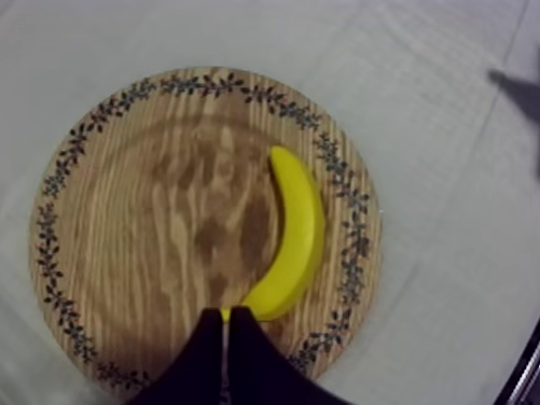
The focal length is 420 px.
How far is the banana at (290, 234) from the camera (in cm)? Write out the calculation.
Actual span ≈ 13.6 cm
Opposite edges: (274, 319), (304, 162)
Span in pixels = √((304 − 274)² + (319 − 162)²) = 160 px
Depth = focal length × actual span / span in pixels = 420 × 13.6 / 160 = 35.7 cm
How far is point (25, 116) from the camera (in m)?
0.440
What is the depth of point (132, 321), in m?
0.369
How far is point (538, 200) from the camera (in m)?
0.329
